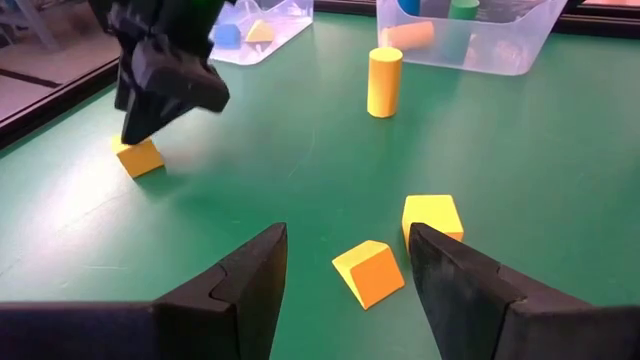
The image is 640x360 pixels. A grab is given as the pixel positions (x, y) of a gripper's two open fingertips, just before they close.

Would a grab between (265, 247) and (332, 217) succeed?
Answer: No

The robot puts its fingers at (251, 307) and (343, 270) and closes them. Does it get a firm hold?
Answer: No

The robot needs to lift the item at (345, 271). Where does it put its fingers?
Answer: [[331, 290], [399, 252]]

